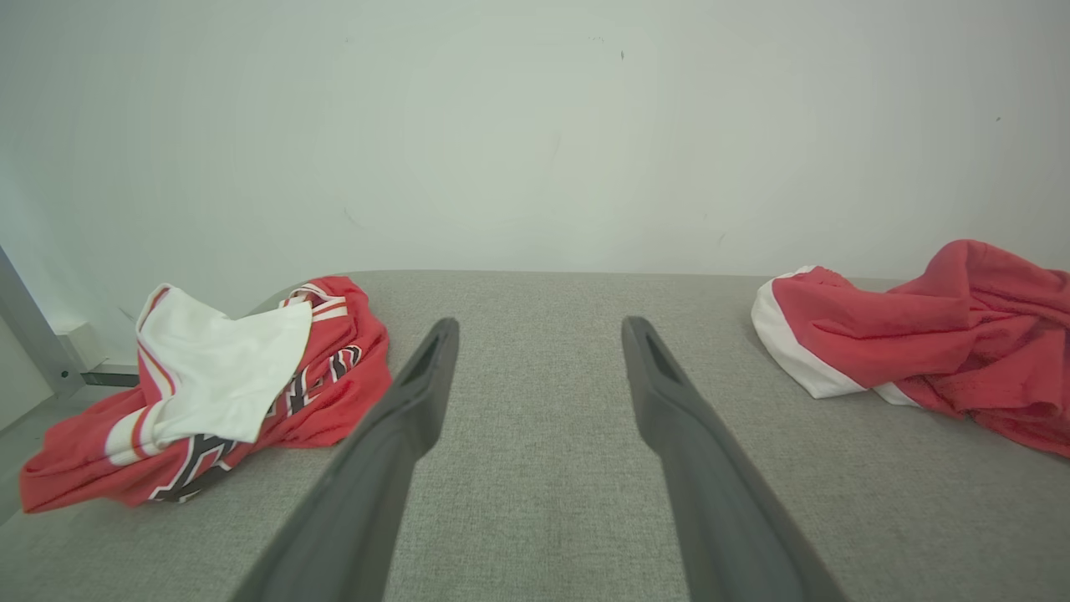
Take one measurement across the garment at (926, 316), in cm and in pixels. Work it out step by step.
Physical span ≈ 11.0 cm
Opposite edges: (906, 404), (942, 248)
Span in the image = sqrt((942 - 906)^2 + (404 - 248)^2) = 160 px
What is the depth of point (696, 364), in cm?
31.2
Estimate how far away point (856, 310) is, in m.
0.278
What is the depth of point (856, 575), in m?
0.186
